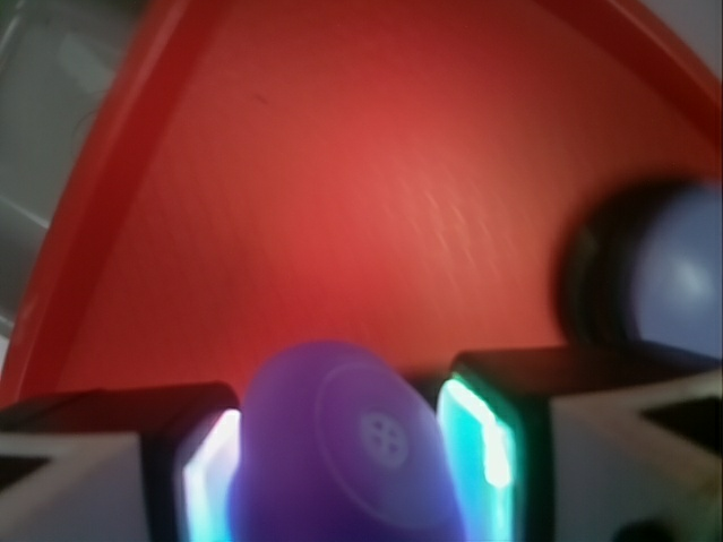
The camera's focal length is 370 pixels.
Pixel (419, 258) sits fifteen centimetres from the camera.
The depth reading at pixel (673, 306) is thirteen centimetres.
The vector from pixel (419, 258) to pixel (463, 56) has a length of eight centimetres.
